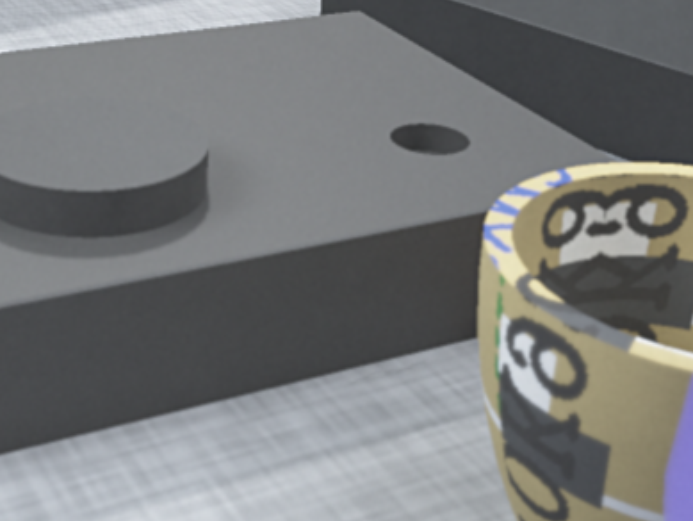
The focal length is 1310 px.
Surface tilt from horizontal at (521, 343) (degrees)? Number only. 87
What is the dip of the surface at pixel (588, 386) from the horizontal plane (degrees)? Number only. 87
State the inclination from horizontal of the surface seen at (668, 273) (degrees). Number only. 83
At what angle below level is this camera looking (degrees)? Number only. 28
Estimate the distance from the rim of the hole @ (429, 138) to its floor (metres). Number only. 0.006
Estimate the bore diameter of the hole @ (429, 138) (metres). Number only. 0.016
